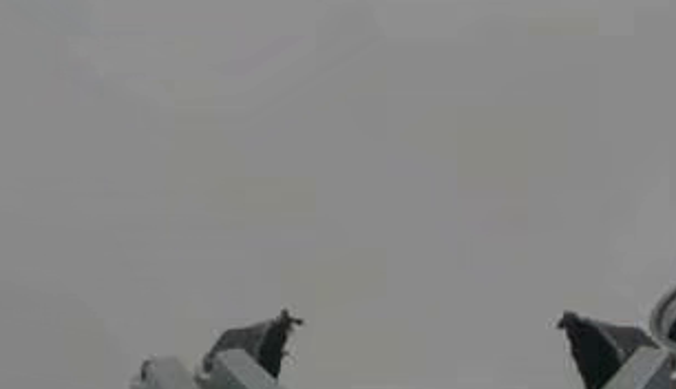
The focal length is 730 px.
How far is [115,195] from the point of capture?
2.166ft

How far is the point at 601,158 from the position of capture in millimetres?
634

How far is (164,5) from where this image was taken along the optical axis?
0.651m

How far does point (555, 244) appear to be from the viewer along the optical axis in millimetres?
640

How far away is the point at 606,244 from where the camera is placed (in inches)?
25.07

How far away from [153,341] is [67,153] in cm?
18.3

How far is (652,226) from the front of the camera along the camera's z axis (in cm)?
63.4

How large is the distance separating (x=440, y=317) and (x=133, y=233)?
28.3 cm

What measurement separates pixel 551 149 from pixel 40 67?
460 mm

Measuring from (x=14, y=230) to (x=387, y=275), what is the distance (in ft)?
1.095

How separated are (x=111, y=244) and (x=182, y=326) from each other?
96 mm

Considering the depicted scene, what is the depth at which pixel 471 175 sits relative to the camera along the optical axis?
0.642 metres

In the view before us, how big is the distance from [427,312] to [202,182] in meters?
0.231

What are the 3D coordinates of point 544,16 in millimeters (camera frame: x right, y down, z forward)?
(186, -159, 633)

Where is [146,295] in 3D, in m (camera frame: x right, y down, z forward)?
(-0.168, 0.088, 0.663)

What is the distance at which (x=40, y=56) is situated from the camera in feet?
2.161

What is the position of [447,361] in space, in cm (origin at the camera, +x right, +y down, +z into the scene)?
(9.9, 14.8, 65.0)

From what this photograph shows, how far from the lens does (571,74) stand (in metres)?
0.633
